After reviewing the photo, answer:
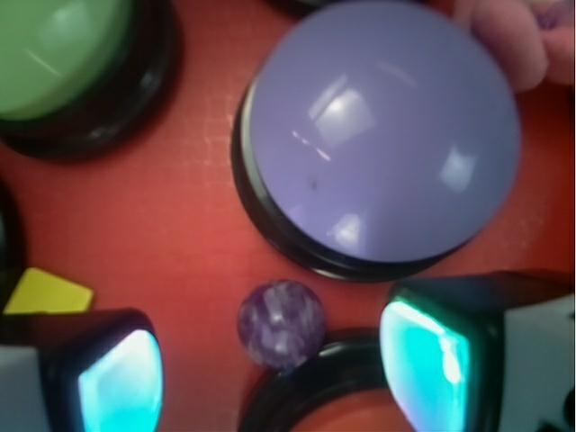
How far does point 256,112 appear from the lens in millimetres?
75

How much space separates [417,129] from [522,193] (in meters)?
0.07

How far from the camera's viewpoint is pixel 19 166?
0.11 metres

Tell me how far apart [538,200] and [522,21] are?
65 mm

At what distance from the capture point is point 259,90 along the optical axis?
3.01 inches

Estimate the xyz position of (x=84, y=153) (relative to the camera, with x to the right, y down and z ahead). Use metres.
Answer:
(-0.070, -0.025, 0.107)

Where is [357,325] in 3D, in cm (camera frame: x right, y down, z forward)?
(2.9, 3.7, 10.2)

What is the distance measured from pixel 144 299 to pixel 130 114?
0.07m

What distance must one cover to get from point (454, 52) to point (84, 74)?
0.11 m

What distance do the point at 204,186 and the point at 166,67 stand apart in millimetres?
45

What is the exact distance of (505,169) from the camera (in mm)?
70

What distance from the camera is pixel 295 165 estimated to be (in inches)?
2.84

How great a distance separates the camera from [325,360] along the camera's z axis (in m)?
0.09

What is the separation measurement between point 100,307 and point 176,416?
4.9cm

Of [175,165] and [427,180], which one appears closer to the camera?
[427,180]

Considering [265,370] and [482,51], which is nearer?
[482,51]

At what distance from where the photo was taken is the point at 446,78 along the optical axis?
0.07m

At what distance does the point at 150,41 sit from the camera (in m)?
0.10

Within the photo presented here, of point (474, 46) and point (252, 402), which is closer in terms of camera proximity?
point (474, 46)

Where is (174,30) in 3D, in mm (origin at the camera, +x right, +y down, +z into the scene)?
(-37, -71, 107)

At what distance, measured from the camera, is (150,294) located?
0.11 metres
